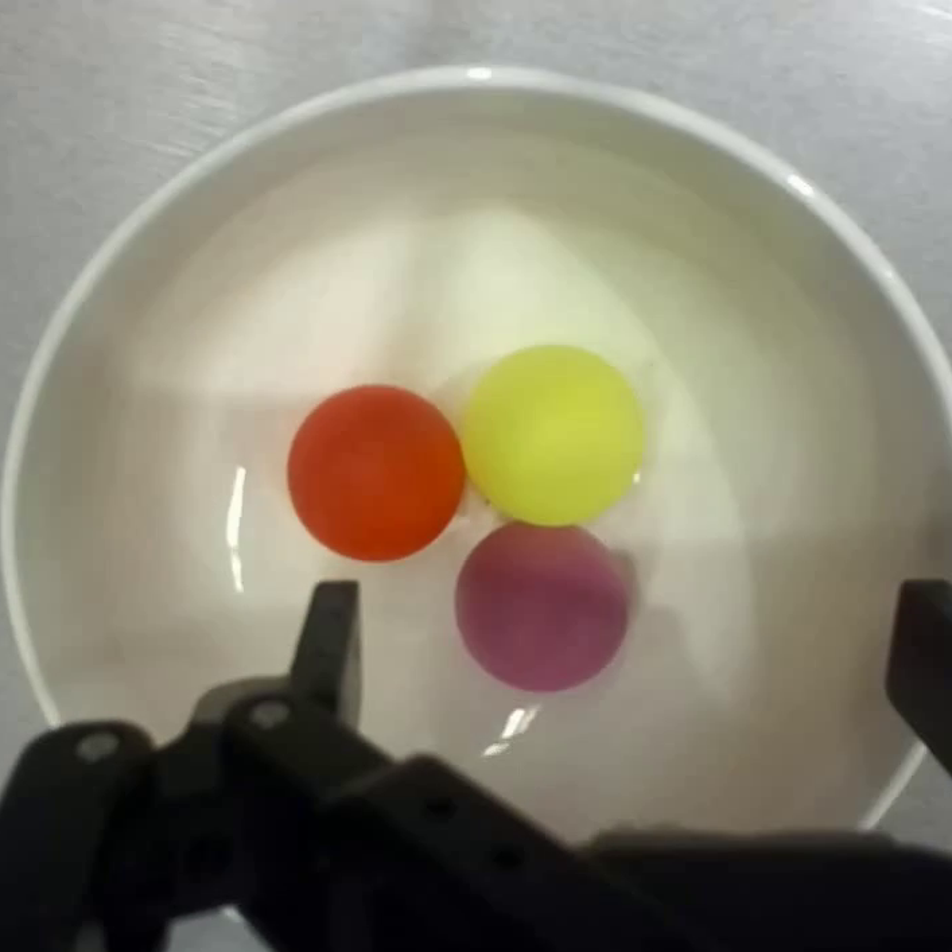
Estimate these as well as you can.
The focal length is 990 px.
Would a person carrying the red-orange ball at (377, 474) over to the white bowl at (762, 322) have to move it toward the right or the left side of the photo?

right

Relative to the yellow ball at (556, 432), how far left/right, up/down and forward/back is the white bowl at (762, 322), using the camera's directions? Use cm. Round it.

right by 4 centimeters, up by 2 centimeters, back by 1 centimeter

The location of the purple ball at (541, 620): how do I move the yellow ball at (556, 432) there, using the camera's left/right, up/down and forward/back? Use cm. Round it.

left by 0 centimeters, down by 4 centimeters, forward by 1 centimeter

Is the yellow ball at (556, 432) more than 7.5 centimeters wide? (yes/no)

no

